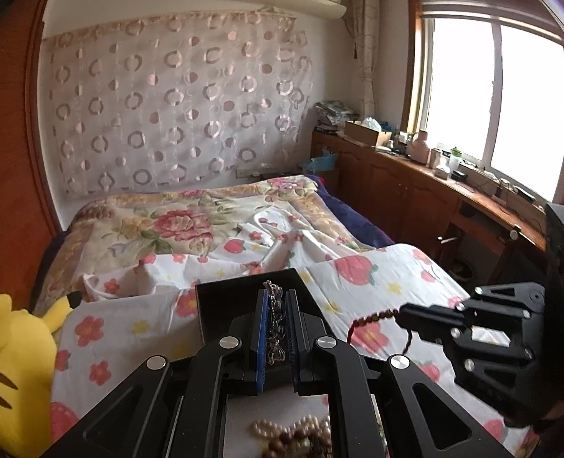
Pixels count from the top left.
Which of the two, the nearby black box at (216, 303) or the surface at (325, 76), is further from the camera?
the surface at (325, 76)
So how far away from us is the surface at (250, 414) in this picture? Roughly is fine. Write numbers in words.
eighteen centimetres
Which one is closer up, the surface at (372, 117) or the surface at (246, 365)?
the surface at (246, 365)
Need depth of the surface at (157, 412) from the camera. Roughly is fine. Write numbers in words.
five centimetres
